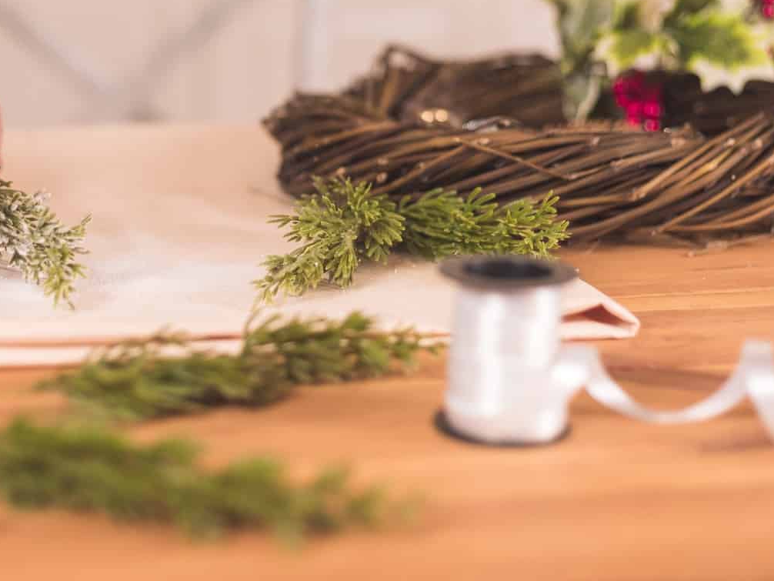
How far does the camera sit from the spot at pixel x=702, y=51? (Unit: cm) Roughly is fine.
Answer:
approximately 119 centimetres
What is the distance between the green foliage sprig seen at x=155, y=481 and the grapevine wreath seen at x=608, y=113, measured point to point? (Unit: cm) Roughly is fine.
Answer:
approximately 53 centimetres
Between the white ribbon spool seen at x=506, y=352 and the spot at pixel x=137, y=365, how far is it? (Unit: cm) Roughly is fine.
Answer:
approximately 15 centimetres
Need to know the nearer one: the white ribbon spool seen at x=506, y=352 or the grapevine wreath seen at x=608, y=113.
Answer:
the white ribbon spool
